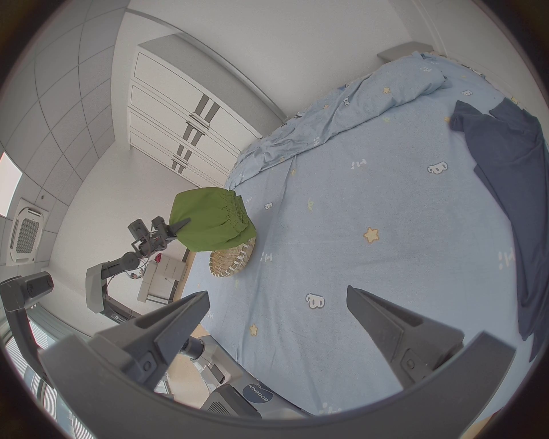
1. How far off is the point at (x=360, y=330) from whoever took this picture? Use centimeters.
22.0 cm
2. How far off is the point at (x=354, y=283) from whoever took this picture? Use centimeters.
27.7 cm
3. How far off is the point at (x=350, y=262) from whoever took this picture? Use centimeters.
30.6 cm
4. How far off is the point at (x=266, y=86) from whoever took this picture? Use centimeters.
121.3 cm
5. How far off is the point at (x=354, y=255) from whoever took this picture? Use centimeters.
30.7 cm
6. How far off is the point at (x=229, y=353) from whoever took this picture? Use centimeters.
40.2 cm
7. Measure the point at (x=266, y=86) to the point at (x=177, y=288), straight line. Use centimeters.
400.1 cm
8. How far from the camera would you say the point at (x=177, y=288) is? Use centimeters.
286.8 cm
